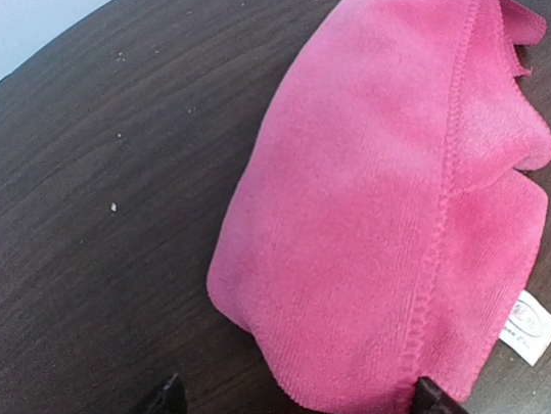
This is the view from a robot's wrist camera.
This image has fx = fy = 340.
Q: what is distance of the point at (549, 273) to the camera
A: About 0.121 m
Q: Distance of the point at (542, 54) relative to the point at (35, 281)?
A: About 0.370 m
Q: Report the depth value at the point at (108, 342).
A: About 0.143 m
Q: For my depth test, please say which of the point at (542, 54) and the point at (189, 255) is the farther object.
A: The point at (542, 54)
Q: Can you measure the point at (108, 342) to the point at (213, 185)?
A: About 0.094 m
Q: Estimate depth: the point at (213, 185).
A: About 0.172 m
